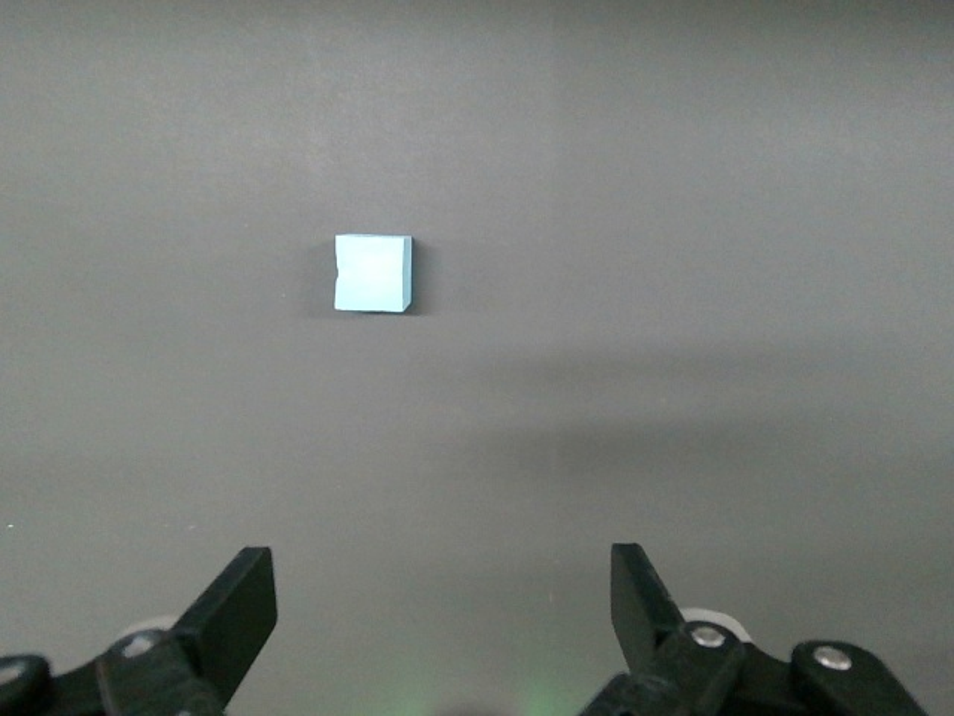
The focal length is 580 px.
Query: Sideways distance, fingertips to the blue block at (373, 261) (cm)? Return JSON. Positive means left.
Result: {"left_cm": 8}
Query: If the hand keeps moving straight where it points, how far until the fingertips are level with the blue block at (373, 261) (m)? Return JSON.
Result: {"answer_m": 0.34}
